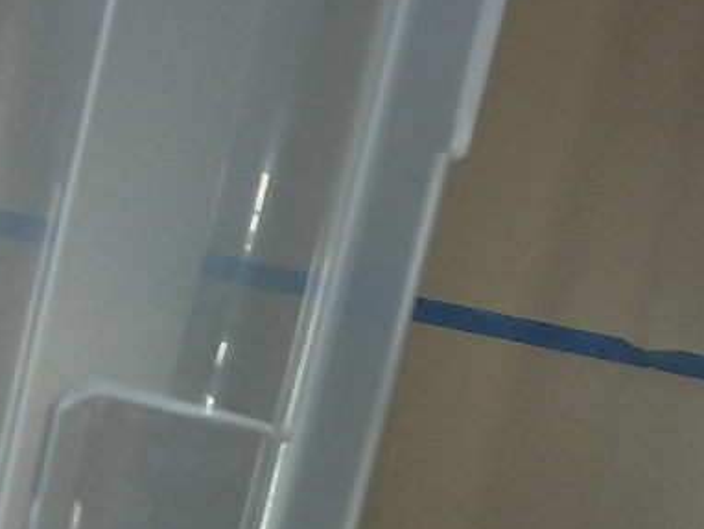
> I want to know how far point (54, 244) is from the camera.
34 cm
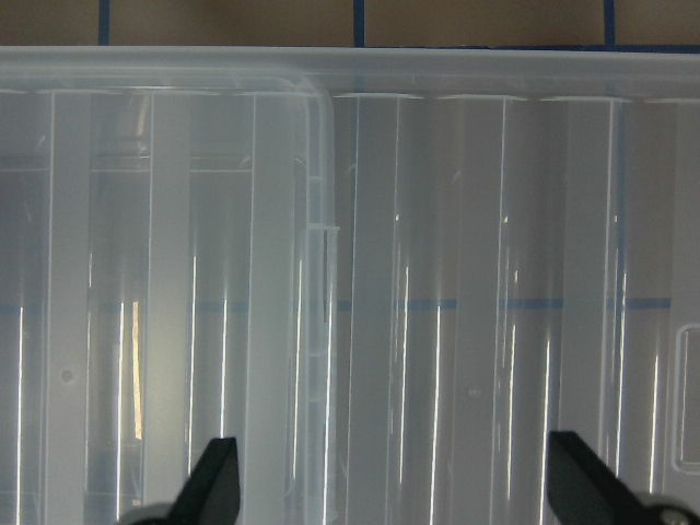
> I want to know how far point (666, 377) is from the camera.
48 cm
